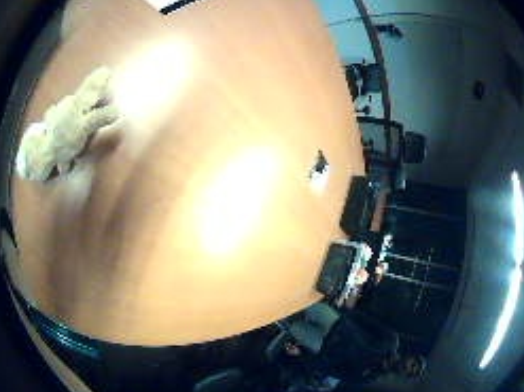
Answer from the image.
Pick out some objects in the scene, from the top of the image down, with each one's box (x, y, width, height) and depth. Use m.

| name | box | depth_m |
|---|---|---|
| black office chair | [339, 176, 41, 63] | 1.015 |
| black office chair | [316, 244, 40, 57] | 0.888 |

